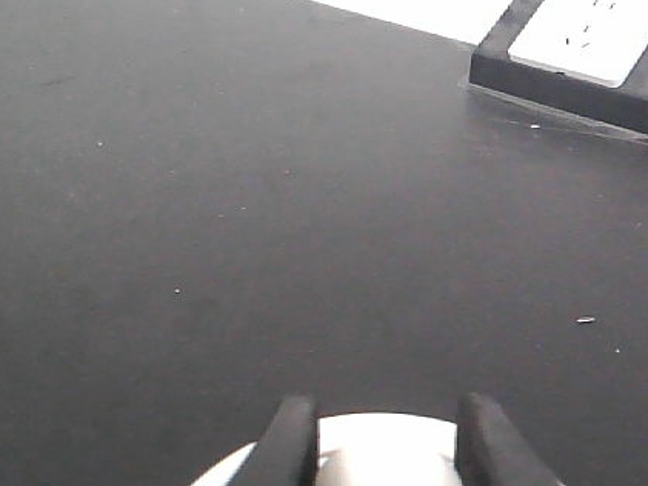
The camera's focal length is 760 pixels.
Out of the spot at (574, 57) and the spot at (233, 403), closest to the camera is the spot at (233, 403).
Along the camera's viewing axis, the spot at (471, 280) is 34 cm out.
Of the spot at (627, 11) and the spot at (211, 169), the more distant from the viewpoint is the spot at (627, 11).
